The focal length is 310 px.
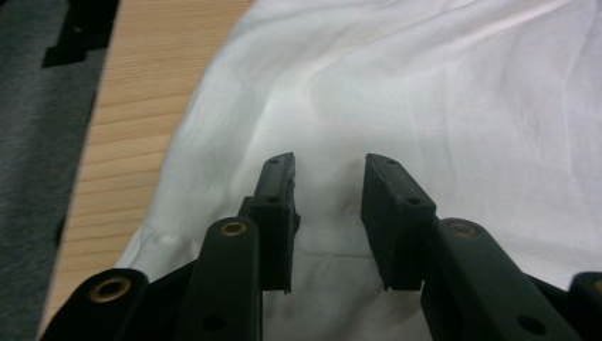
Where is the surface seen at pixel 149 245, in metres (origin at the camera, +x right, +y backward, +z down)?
(-0.046, -0.095, 0.023)

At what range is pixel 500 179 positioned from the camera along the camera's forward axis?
12.1 centimetres

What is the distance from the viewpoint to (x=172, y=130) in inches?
5.35

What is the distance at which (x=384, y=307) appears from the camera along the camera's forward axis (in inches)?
3.49

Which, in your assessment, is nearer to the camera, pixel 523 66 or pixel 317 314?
pixel 317 314

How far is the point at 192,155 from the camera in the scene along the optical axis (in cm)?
11.1

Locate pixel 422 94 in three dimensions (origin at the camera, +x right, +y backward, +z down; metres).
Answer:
(0.057, -0.141, -0.035)

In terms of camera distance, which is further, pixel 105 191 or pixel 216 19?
pixel 216 19

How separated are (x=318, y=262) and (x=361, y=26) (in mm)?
123

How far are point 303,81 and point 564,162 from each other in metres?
0.112

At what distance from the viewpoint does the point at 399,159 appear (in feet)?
0.374

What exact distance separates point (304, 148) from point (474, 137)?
0.241 feet

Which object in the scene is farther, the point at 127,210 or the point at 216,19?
the point at 216,19

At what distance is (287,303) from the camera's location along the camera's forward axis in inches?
3.55

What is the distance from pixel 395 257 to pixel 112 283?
0.206 feet

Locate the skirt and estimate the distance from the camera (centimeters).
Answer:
(426,85), 14.3 centimeters

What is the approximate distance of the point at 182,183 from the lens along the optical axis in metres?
0.103

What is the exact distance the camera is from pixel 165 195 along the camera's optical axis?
0.106 metres
